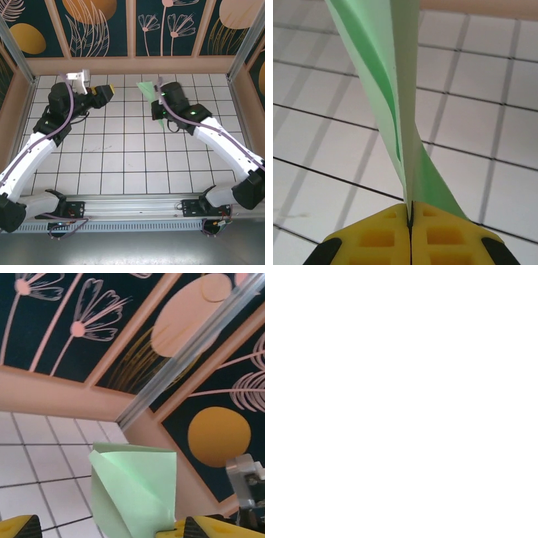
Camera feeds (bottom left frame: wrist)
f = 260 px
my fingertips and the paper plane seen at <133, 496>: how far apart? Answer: 172 mm
